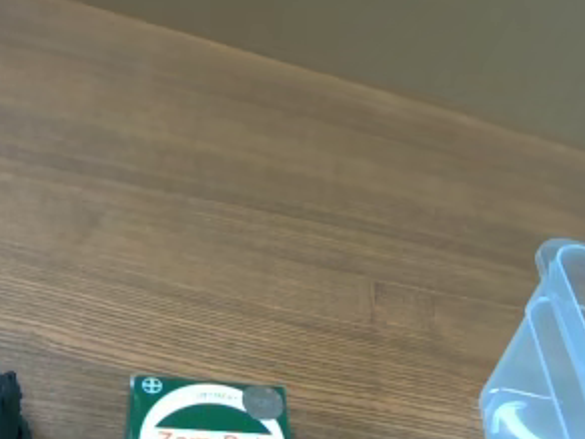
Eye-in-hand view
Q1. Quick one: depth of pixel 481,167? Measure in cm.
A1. 55.0

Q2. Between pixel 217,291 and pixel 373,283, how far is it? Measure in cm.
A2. 9.6

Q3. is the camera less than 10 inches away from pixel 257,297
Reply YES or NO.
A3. NO.

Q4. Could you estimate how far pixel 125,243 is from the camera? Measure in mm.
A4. 363

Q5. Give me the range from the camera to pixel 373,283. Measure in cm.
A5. 39.1

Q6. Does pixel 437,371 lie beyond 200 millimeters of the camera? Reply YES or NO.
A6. YES.

